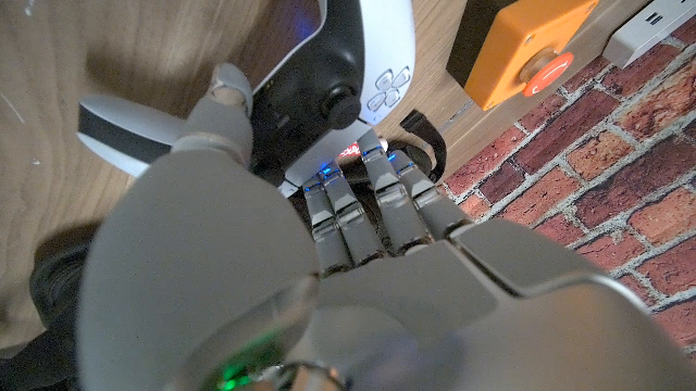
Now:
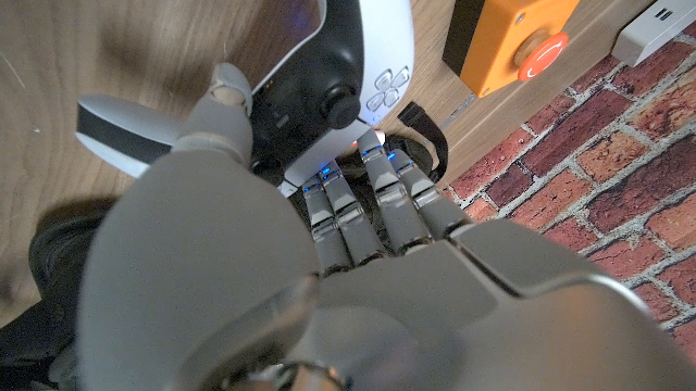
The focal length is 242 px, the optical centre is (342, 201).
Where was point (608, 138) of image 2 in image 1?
[596, 137]
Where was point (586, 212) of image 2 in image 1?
[574, 209]
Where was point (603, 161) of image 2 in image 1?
[590, 160]
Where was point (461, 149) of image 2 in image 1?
[458, 148]
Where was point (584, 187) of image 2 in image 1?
[572, 185]
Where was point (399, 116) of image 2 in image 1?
[401, 124]
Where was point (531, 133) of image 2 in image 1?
[523, 131]
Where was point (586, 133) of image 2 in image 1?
[576, 132]
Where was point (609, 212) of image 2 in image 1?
[595, 209]
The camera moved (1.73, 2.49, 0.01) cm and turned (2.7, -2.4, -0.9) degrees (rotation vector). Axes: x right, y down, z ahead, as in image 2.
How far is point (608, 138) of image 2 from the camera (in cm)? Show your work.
In image 1: (596, 137)
Lens distortion: small
With the camera's turn undone = (596, 137) rotated by (-2.7, 2.4, 0.9) degrees = (616, 151)
Shift in y = 151 − 138 = 13 px
Pixels from centre = 151 − 201 = -50 px
Depth = (focal length × move down − pixels from centre × move ahead) / shift = (242 × 2.49 − (-50) × 0.01) / 13 = (602.58 − (-0.5)) / 13 = 603.08 / 13 = 46.4 cm
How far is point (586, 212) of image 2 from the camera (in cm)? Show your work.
In image 1: (574, 209)
Lens distortion: small
With the camera's turn undone = (574, 209) rotated by (-2.7, 2.4, 0.9) degrees = (595, 225)
Shift in y = 225 − 212 = 13 px
Pixels from centre = 225 − 201 = 24 px
Depth = (focal length × move down − pixels from centre × move ahead) / shift = (242 × 2.49 − 24 × 0.01) / 13 = (602.58 − 0.24) / 13 = 602.34 / 13 = 46.3 cm
